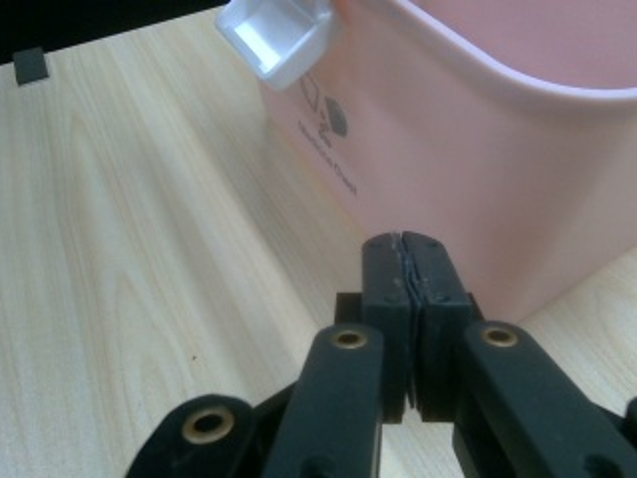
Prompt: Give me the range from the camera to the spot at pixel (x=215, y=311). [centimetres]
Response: The camera is 20.4 cm from the spot at pixel (x=215, y=311).

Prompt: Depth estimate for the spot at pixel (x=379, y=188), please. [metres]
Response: Close to 0.173 m.

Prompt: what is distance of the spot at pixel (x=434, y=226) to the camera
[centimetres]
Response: Maybe 14.3 cm.

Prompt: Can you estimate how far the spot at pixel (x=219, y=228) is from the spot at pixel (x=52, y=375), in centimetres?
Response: Straight line: 9.7 cm.

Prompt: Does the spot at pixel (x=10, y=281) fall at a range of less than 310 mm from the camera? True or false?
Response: True.

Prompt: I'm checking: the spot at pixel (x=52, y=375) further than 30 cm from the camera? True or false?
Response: False.

